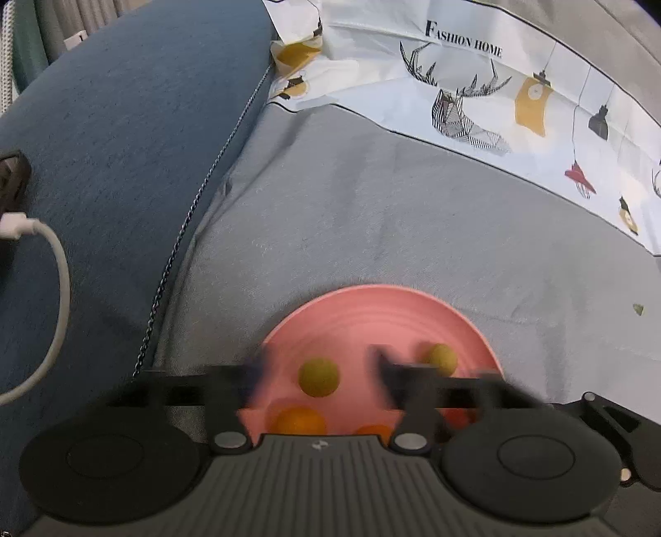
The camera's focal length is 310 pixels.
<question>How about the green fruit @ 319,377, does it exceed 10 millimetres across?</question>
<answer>Yes</answer>
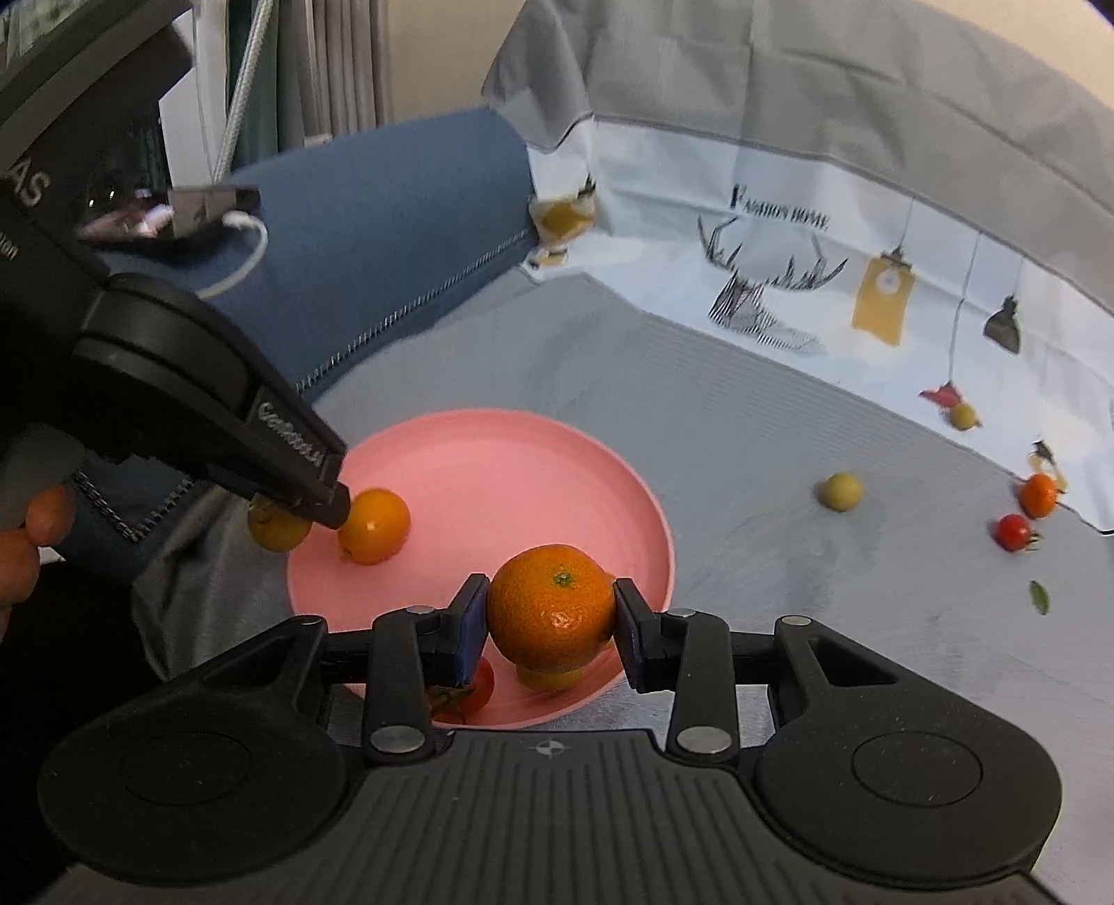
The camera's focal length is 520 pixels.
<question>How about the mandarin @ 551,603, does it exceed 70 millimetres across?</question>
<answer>No</answer>
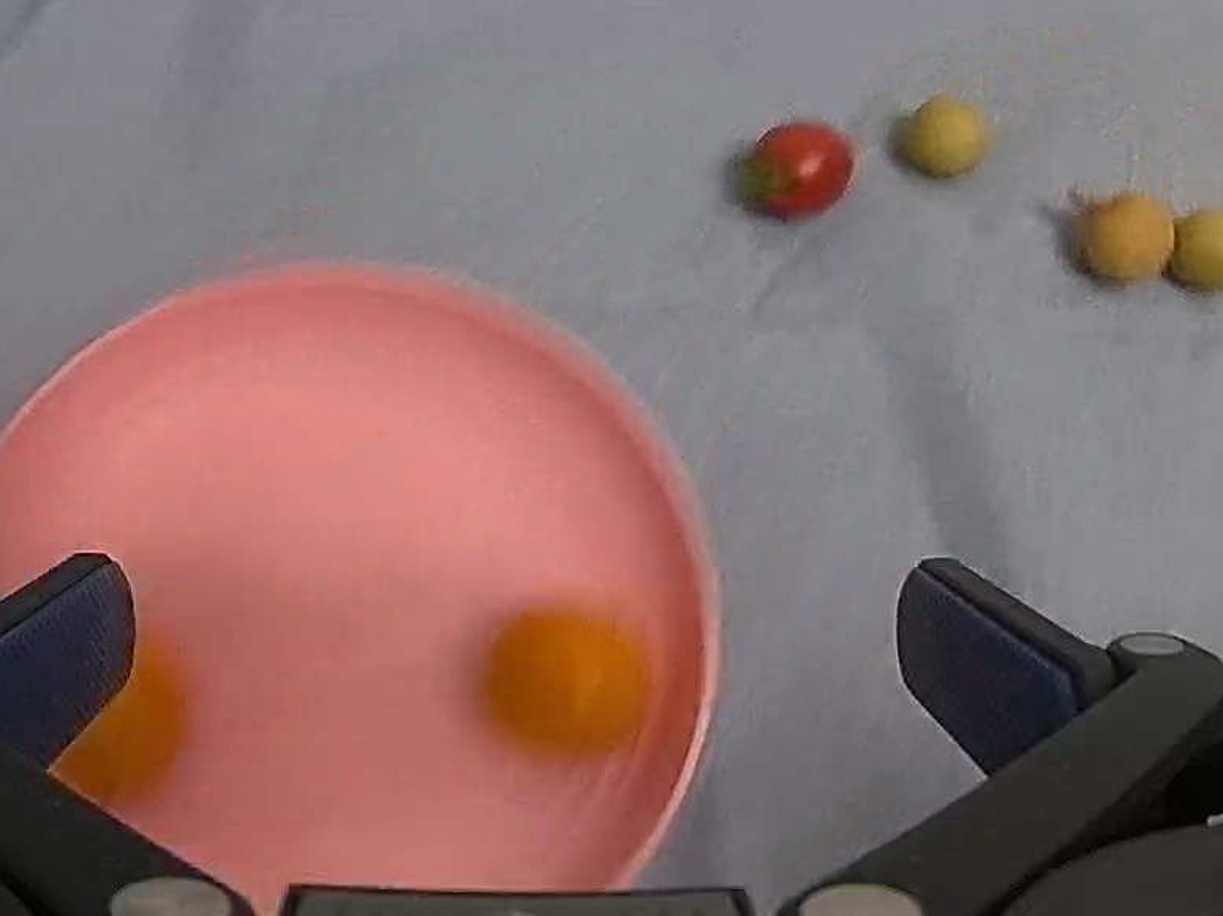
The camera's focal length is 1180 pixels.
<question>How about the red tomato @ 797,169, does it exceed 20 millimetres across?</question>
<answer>Yes</answer>
